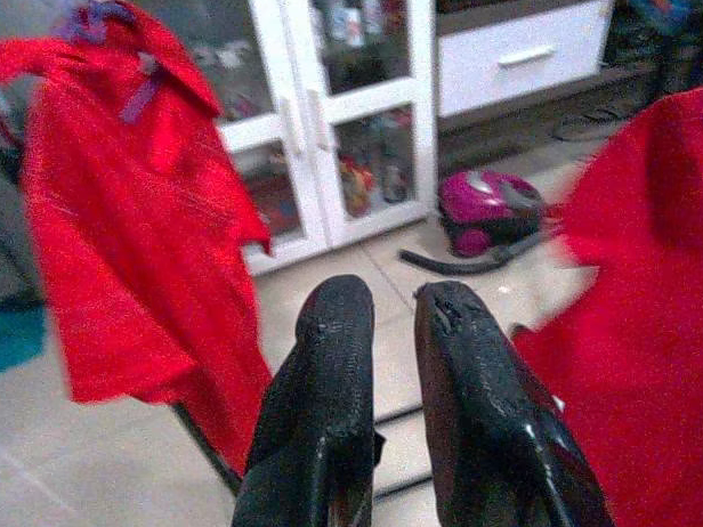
Distance of point column 298, row 97 from the lens (mm)? Leave out the unit.
1008
Estimate the true distance between point column 78, row 454 and point column 100, row 176. Use mm. Leave out the unit.
828
Compute the depth of point column 100, row 176 in camera coordinates. Use mm. Leave out the unit.
339
How distant is point column 475, row 343 from point column 285, row 99 (mm)? Leave out the unit.
1006
